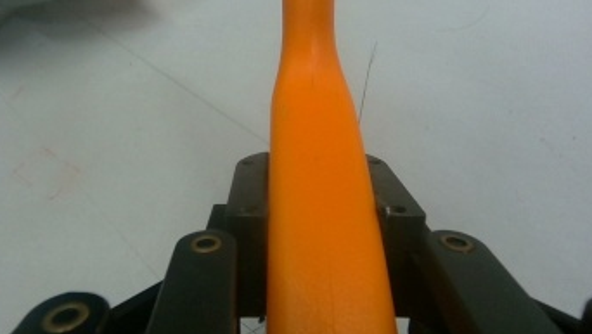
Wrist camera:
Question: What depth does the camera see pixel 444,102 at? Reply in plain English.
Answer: Pixel 444,102 is at a depth of 0.217 m.

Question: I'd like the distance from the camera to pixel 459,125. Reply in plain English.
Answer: The z-distance from the camera to pixel 459,125 is 0.207 m.

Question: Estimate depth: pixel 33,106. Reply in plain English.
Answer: Along the camera's viewing axis, pixel 33,106 is 0.261 m out.

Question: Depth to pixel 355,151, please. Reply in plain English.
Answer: From where the picture was taken, pixel 355,151 is about 0.090 m away.

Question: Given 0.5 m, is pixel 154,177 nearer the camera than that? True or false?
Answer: True

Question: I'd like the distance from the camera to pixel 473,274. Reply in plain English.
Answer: The distance from the camera to pixel 473,274 comes out to 0.065 m.

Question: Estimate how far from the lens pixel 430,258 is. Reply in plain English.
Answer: Pixel 430,258 appears at a camera distance of 0.071 m.

